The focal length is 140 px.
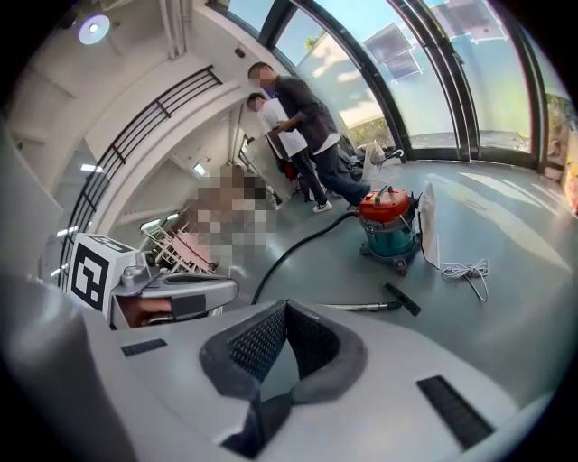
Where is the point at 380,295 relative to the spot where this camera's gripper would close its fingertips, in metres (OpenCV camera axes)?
(0.548, 0.304, 0.571)

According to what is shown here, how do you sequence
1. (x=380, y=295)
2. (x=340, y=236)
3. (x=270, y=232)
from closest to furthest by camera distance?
(x=380, y=295) < (x=340, y=236) < (x=270, y=232)

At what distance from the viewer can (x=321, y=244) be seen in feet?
4.36

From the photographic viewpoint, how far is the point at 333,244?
4.041 feet

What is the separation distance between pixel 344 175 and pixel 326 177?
18.7 centimetres

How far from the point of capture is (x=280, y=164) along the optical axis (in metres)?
2.43

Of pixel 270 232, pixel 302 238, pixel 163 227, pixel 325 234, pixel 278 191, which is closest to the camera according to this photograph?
pixel 325 234

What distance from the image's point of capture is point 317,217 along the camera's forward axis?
1.74 metres

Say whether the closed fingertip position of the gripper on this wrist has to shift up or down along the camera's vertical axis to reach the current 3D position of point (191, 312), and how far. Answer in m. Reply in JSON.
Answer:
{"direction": "down", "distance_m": 0.022}

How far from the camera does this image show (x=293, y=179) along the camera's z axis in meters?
2.70

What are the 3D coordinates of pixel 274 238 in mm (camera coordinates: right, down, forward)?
(-218, 61, 2063)

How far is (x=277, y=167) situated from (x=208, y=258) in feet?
8.02

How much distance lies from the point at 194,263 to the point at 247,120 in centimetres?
348.1

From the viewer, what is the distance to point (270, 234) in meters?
2.27

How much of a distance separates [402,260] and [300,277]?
80.7 centimetres

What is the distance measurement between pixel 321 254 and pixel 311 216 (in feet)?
2.54

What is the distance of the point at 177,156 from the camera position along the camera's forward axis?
2.34 meters

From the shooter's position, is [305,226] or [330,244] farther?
[305,226]

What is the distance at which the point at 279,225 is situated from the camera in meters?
2.31

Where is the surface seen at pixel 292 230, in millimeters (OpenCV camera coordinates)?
(51, -58, 1899)

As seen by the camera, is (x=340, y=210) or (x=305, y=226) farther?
(x=305, y=226)

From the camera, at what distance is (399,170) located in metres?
1.29

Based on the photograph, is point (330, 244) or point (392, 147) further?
point (392, 147)

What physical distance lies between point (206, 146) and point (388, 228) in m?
4.69

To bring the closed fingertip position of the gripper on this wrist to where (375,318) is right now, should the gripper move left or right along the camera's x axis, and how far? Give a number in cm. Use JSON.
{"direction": "right", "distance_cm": 48.4}

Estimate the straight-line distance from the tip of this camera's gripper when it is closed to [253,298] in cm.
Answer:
146.0

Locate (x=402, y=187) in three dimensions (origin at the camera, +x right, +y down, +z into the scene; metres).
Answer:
(1.148, -0.480, 1.108)
